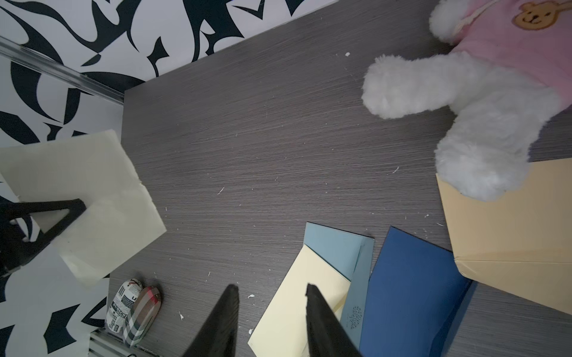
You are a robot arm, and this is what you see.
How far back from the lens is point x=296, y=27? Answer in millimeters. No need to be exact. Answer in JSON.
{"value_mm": 420}
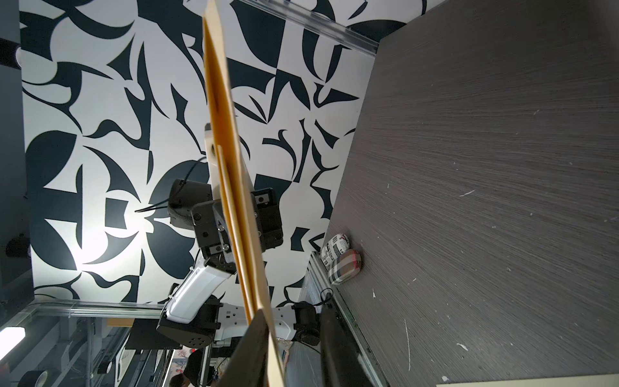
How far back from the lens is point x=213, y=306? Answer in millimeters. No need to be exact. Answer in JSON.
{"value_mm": 517}
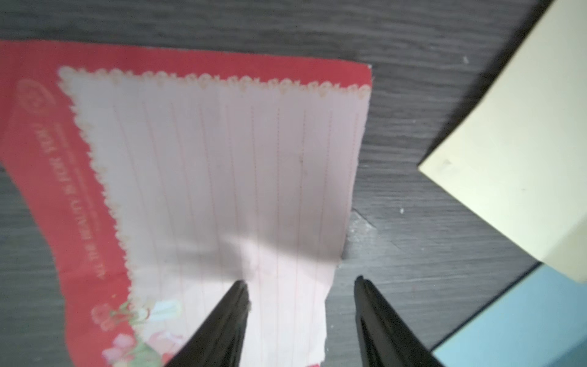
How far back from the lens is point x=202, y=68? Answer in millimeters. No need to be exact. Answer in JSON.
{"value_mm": 65}
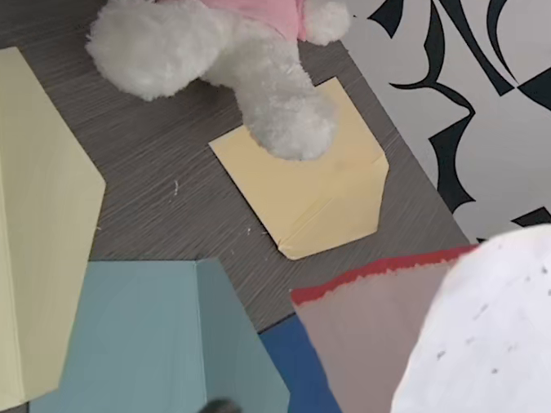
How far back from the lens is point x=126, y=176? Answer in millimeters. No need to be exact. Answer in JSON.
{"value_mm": 471}
